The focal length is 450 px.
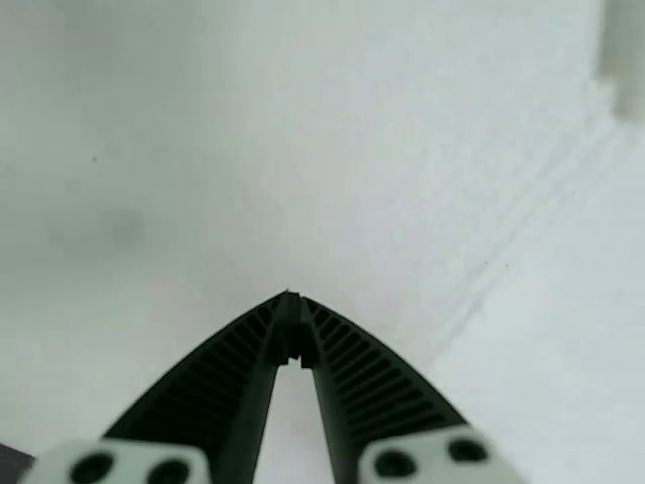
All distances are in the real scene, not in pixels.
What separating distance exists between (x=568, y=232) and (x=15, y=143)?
8.70 inches

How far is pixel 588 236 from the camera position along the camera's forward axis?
19.0cm

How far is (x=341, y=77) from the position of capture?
162 mm

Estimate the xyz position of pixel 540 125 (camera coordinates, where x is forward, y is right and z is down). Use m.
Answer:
(0.170, 0.081, -0.043)

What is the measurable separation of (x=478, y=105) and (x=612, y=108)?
4.9 cm

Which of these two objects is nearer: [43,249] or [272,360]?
[272,360]

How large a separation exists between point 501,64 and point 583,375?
0.153 m

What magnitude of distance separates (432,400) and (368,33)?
0.402 ft

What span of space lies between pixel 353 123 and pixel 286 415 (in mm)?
148

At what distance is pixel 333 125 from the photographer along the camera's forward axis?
0.170 meters

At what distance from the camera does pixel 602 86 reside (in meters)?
0.164

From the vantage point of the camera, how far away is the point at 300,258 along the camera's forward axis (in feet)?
0.635

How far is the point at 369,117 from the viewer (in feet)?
0.553

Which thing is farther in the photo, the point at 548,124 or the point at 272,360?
the point at 548,124

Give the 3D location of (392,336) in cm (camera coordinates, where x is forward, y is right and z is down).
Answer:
(21.0, 3.2, 4.3)

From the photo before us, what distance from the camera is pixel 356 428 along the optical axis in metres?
0.083

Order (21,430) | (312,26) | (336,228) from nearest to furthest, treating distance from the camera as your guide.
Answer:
1. (312,26)
2. (336,228)
3. (21,430)

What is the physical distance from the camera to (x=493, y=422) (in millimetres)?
232

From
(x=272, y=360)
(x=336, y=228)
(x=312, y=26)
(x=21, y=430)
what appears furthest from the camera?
(x=21, y=430)

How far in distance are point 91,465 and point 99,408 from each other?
0.580 ft

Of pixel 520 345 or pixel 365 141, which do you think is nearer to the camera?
pixel 365 141

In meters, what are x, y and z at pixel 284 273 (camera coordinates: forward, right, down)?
(0.197, -0.016, 0.014)

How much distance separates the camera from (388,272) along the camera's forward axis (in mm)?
196
